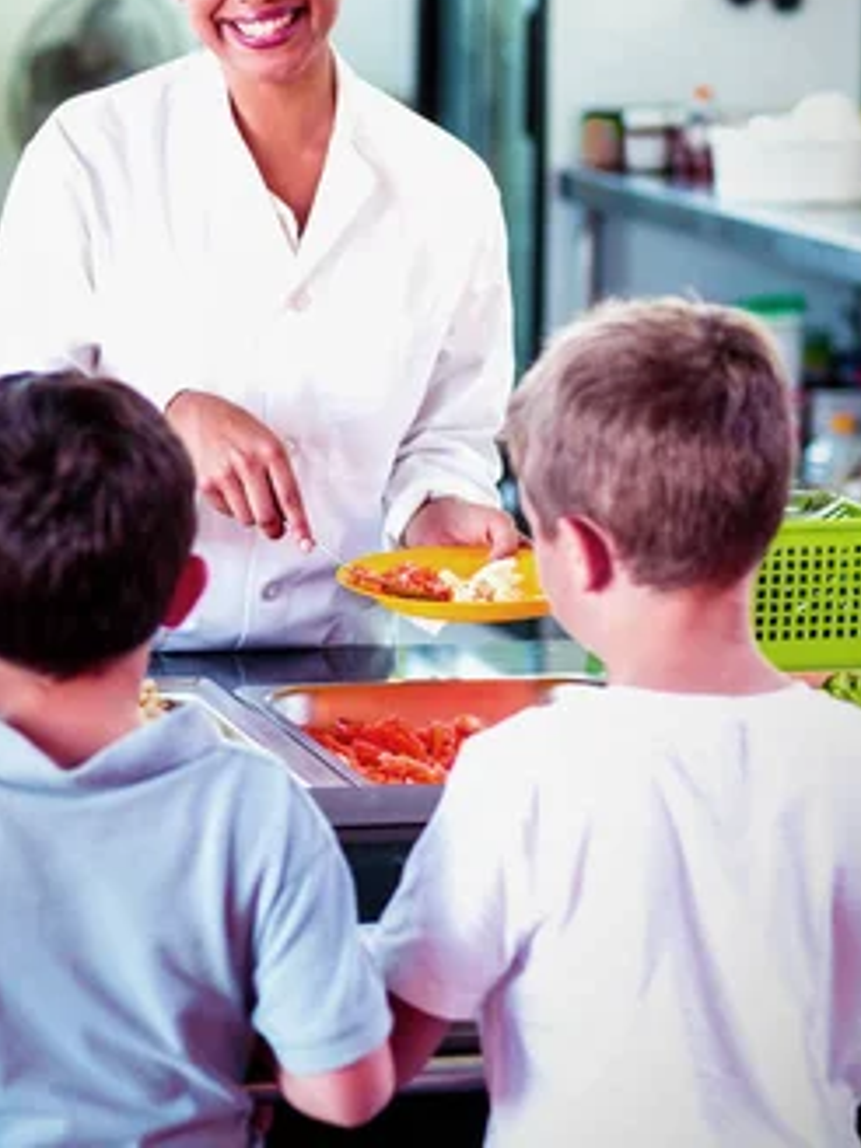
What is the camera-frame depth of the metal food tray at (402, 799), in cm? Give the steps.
Edge pixels: (237, 696), (591, 680)
True size parallel to the image plane ≈ 31.2 cm
Apparent size = sqrt((591 - 237)^2 + (696 - 680)^2) = 354 px
Focal length ≈ 2880 px
Depth = focal length * true size / apparent size = 2880 * 31.2 / 354 = 253.8 cm
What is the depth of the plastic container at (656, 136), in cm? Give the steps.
Edge pixels: (653, 105), (653, 175)
True size parallel to the image plane ≈ 17.2 cm
Apparent size = 175 - 105 = 70 px
Depth = focal length * true size / apparent size = 2880 * 17.2 / 70 = 707.7 cm
